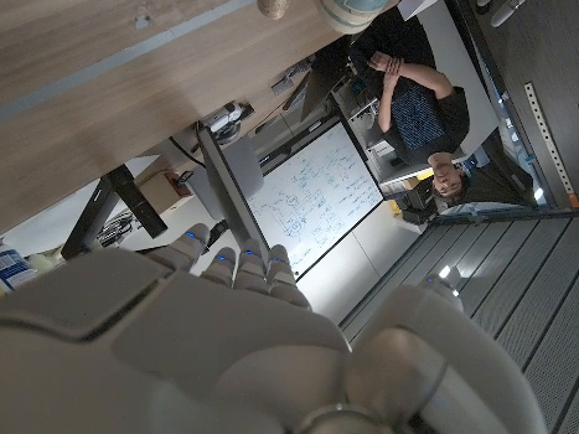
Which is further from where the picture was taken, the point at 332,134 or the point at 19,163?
the point at 332,134

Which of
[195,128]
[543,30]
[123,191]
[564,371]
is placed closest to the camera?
[123,191]

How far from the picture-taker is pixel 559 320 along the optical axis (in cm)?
122.0

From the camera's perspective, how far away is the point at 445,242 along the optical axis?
228.1 centimetres

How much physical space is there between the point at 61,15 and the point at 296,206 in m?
1.863

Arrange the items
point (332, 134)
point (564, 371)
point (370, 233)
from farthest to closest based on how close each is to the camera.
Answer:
point (370, 233) → point (332, 134) → point (564, 371)

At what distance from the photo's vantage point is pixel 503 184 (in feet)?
6.124

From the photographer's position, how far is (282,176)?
2.031m

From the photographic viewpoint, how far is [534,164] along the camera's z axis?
1720mm

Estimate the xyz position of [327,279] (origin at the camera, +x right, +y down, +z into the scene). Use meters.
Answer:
(0.337, 0.498, 2.315)

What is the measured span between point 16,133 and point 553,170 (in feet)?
7.861

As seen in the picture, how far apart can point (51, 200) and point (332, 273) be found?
6.767 ft

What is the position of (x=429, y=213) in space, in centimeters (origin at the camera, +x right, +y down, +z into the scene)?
(120.4, -2.2, 225.2)

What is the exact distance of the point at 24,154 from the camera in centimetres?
32.3

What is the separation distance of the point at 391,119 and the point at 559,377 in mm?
1419

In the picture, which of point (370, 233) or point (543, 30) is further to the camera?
point (370, 233)

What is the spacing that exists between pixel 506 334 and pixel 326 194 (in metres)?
1.362

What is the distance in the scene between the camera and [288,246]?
6.714ft

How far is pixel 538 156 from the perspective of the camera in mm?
1678

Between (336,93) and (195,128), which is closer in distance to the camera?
(195,128)

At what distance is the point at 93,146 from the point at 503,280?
2046 mm

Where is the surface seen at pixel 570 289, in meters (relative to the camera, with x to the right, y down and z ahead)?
(1.460, 0.348, 1.295)

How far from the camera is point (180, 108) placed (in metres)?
0.458
